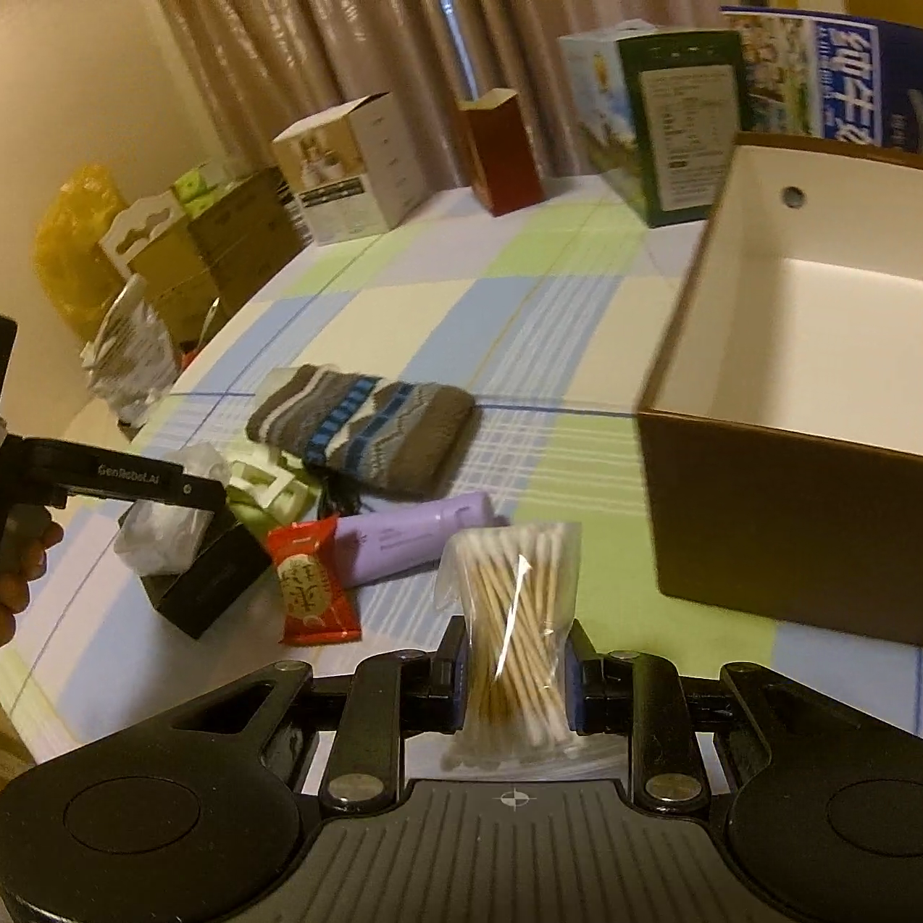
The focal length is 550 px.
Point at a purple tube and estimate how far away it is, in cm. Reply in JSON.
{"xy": [379, 544], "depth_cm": 28.5}
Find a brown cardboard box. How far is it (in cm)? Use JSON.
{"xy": [223, 253], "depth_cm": 107.9}
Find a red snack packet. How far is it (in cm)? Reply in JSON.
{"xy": [319, 616], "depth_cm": 27.0}
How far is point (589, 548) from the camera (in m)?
0.275
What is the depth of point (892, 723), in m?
0.174
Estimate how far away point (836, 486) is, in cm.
14.6
